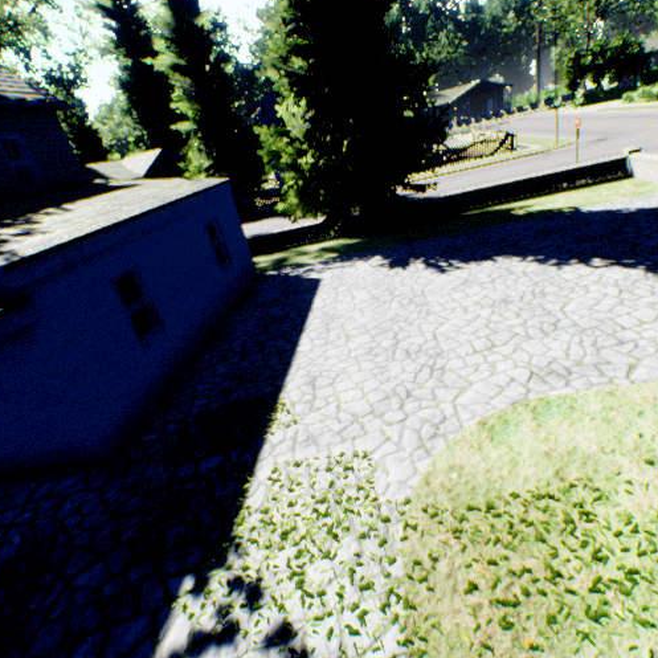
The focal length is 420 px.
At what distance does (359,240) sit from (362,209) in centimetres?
121

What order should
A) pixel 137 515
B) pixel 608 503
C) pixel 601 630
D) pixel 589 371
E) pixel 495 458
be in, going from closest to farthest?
pixel 601 630, pixel 608 503, pixel 495 458, pixel 137 515, pixel 589 371

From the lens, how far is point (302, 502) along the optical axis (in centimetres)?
539

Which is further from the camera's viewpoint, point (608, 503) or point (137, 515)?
point (137, 515)

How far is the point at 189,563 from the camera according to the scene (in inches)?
196

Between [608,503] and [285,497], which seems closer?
[608,503]

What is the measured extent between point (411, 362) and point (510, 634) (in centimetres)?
480

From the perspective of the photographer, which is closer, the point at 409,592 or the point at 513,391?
the point at 409,592

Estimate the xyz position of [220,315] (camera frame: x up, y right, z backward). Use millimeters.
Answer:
(367, -3176, -12642)

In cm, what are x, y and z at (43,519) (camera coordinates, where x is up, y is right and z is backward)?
(-283, -421, -634)

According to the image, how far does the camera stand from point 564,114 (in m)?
50.2

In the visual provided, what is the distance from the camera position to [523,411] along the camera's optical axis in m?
5.92

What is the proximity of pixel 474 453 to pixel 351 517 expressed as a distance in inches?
71.5

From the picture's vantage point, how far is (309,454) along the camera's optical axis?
619 cm

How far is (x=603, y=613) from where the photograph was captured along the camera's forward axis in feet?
11.2

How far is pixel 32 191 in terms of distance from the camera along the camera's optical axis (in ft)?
43.2

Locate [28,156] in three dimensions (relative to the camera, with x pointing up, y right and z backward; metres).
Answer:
(5.20, -9.09, -13.35)

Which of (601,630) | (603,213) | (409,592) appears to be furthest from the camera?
(603,213)

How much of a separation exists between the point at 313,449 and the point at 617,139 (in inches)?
1136

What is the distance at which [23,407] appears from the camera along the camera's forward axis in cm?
705

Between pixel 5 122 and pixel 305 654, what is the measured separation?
15.6m

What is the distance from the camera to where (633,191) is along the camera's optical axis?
14582 millimetres

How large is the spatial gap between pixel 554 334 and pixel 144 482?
24.1 ft
